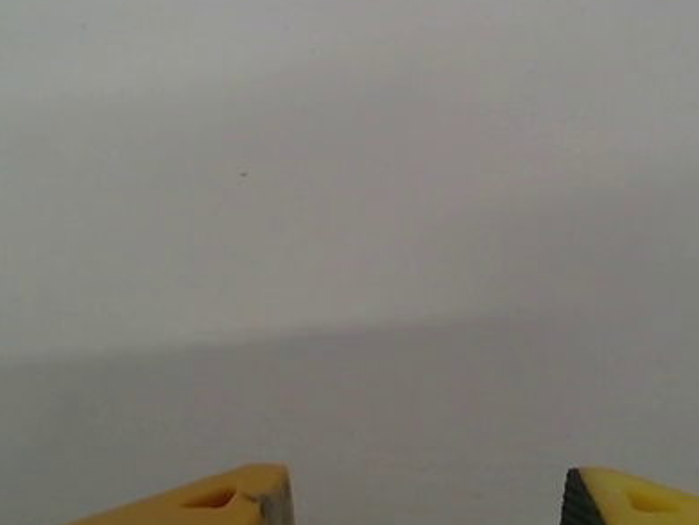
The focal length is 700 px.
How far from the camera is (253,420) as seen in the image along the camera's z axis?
22.9 cm

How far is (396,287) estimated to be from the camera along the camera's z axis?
0.749 ft

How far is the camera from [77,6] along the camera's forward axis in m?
0.342

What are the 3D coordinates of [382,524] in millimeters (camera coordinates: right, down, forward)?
(10, 75, 202)

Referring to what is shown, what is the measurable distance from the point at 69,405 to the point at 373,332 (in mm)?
113

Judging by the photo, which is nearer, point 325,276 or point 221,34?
point 325,276

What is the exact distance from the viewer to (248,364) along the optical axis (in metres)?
0.237

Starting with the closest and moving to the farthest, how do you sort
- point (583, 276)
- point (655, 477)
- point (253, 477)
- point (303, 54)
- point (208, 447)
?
point (253, 477) → point (655, 477) → point (583, 276) → point (208, 447) → point (303, 54)

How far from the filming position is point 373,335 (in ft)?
0.738

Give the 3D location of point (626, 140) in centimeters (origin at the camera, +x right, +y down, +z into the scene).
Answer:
(9.0, -4.0, 21.8)

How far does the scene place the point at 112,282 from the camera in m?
0.271

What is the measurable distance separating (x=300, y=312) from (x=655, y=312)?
113mm

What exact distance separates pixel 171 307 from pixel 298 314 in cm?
5.0

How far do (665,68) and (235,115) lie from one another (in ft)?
0.528

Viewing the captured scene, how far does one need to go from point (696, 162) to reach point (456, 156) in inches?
3.07

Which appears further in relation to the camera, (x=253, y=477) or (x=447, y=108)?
(x=447, y=108)

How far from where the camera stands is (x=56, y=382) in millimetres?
263

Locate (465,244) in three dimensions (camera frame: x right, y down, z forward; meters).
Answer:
(0.038, -0.006, 0.225)

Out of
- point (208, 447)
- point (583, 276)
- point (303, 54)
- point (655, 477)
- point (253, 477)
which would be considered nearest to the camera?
point (253, 477)

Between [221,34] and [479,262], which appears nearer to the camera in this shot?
[479,262]

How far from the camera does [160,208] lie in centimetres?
27.6

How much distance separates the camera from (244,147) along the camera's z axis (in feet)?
0.895

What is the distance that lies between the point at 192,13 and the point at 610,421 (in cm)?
24.2
